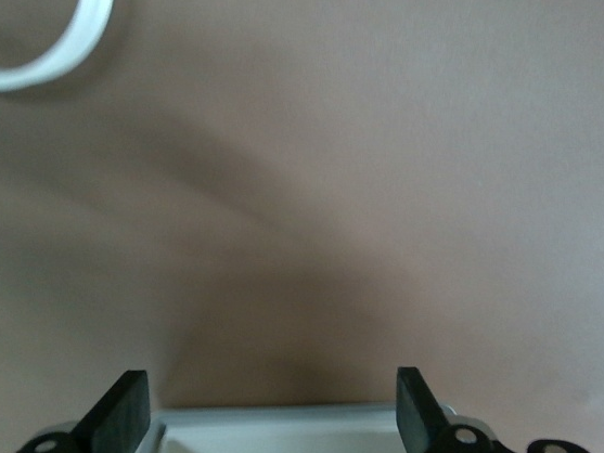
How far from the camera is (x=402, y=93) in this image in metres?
0.281

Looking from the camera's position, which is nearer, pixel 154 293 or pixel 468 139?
pixel 468 139

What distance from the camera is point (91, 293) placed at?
341 mm

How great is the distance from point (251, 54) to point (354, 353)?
10.22 inches

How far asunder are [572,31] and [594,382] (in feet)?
1.044

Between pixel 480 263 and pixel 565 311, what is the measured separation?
96 millimetres

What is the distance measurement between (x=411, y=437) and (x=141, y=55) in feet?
0.854

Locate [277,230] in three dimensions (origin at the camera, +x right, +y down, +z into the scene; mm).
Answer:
(-19, 3, 321)

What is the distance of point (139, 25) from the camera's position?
258 millimetres

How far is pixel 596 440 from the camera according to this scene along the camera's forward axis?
429 mm

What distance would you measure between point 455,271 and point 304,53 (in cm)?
20.6

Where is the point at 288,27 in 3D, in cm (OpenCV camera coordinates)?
(-0.8, -12.6, 26.2)

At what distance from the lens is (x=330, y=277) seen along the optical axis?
0.340 metres

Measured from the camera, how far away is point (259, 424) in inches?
14.85

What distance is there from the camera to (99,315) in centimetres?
35.1

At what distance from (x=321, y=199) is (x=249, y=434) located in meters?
0.225

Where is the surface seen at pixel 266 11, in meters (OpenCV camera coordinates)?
(-0.022, -0.134, 0.258)

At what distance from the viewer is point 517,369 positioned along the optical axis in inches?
15.20

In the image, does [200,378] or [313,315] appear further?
[200,378]

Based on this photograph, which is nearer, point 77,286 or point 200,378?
point 77,286

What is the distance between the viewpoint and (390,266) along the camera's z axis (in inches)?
13.28

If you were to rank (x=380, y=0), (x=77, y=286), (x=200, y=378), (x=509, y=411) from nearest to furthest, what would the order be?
(x=380, y=0) → (x=77, y=286) → (x=200, y=378) → (x=509, y=411)

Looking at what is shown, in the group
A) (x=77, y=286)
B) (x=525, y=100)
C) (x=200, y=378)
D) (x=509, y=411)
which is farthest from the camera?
(x=509, y=411)
